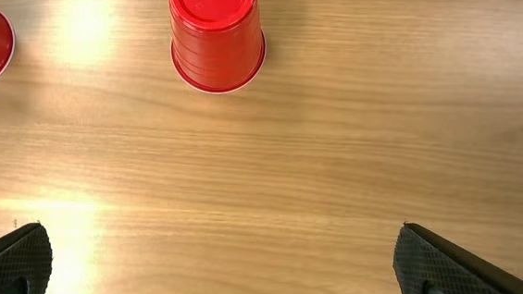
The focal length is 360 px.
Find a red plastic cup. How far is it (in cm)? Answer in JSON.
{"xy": [217, 42], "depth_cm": 26.6}
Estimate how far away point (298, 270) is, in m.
0.321
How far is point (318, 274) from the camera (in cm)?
32.0
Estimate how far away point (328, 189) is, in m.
0.334
